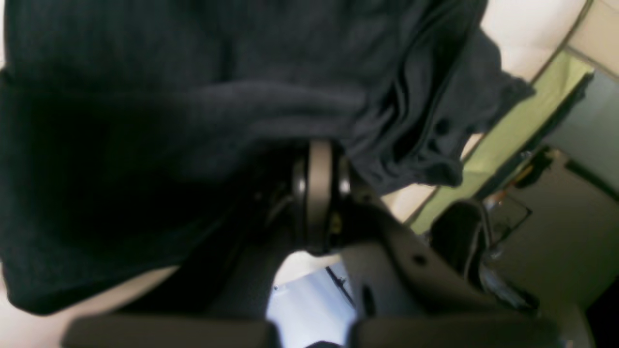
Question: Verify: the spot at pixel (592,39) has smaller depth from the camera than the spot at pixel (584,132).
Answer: yep

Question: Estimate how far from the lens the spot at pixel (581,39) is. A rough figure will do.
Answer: about 366 millimeters

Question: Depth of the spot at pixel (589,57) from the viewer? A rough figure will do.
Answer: about 364 millimeters

